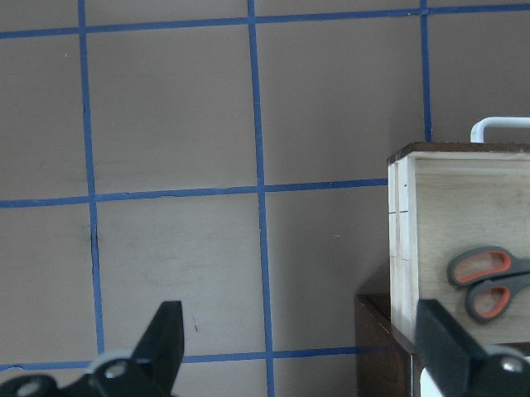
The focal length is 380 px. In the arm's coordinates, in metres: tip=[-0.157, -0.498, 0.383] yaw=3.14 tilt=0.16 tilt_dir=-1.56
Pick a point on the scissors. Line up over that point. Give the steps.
Scissors: pixel (493, 275)
Going straight down, the gripper lands at: (277, 254)
Error right in the picture ≈ 0.231 m
Error up in the picture ≈ -0.014 m
Picture right, in the arm's axes = (cos(yaw), sin(yaw)) = (cos(3.14), sin(3.14)) = (-1.000, 0.002)
Picture up, in the arm's axes = (-sin(yaw), cos(yaw)) = (-0.002, -1.000)
Move = error right × picture right + error up × picture up = 0.231 × (-1.000, 0.002) + (-0.014) × (-0.002, -1.000) = (-0.231, 0.014) m
Goal = tip + move = (-0.157, -0.498) + (-0.231, 0.014) = (-0.388, -0.484) m
Distance to move = √((-0.231)² + 0.014²) = 0.231 m
Lined up already (within 0.02 m)? 0.231 ≥ 0.02, so no
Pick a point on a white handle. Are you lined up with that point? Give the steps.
White handle: pixel (490, 121)
Going straight down, the gripper lands at: (277, 254)
Error right in the picture ≈ 0.231 m
Error up in the picture ≈ 0.152 m
Picture right, in the arm's axes = (cos(yaw), sin(yaw)) = (cos(3.14), sin(3.14)) = (-1.000, 0.002)
Picture up, in the arm's axes = (-sin(yaw), cos(yaw)) = (-0.002, -1.000)
Move = error right × picture right + error up × picture up = 0.231 × (-1.000, 0.002) + 0.152 × (-0.002, -1.000) = (-0.231, -0.152) m
Goal = tip + move = (-0.157, -0.498) + (-0.231, -0.152) = (-0.388, -0.650) m
Distance to move = √((-0.231)² + (-0.152)²) = 0.277 m
Lined up (within 0.02 m)? 0.277 ≥ 0.02, so no
